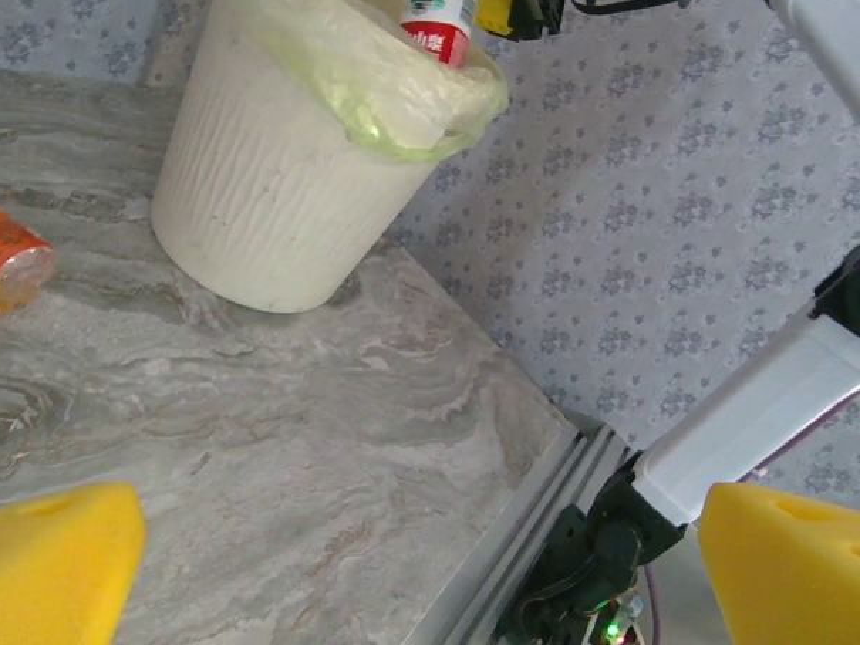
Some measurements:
- Moving the bin at (317, 118) toward the orange-filled bottle: is that a move to the left or to the right in this view?
1: right
2: left
- 2
- With respect to the image's vertical axis, is the bin at (317, 118) displaced down or up from the orange-filled bottle?
1: down
2: up
- 2
- Is a 0.5 meters forward movement of the gripper going to overshoot the orange-filled bottle with the fingertips?
1: No
2: Yes
- 2
